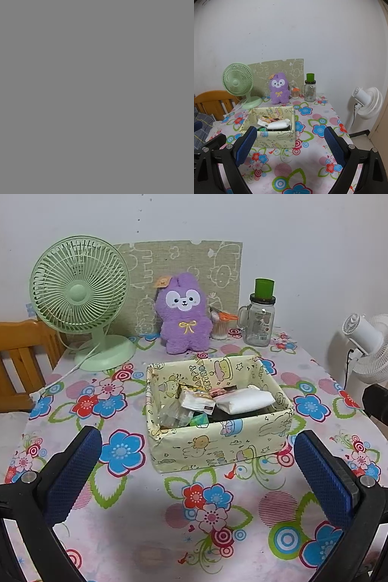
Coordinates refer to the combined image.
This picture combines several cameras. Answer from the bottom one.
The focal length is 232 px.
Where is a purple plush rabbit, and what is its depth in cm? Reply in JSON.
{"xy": [182, 317], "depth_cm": 58.6}
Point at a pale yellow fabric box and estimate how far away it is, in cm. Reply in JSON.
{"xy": [219, 439], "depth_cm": 27.7}
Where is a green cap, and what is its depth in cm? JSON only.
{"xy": [264, 288], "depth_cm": 57.2}
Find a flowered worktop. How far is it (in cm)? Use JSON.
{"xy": [133, 521], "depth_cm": 24.4}
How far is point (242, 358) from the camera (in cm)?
41.0
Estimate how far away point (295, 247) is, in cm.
64.7
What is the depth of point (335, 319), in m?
0.816
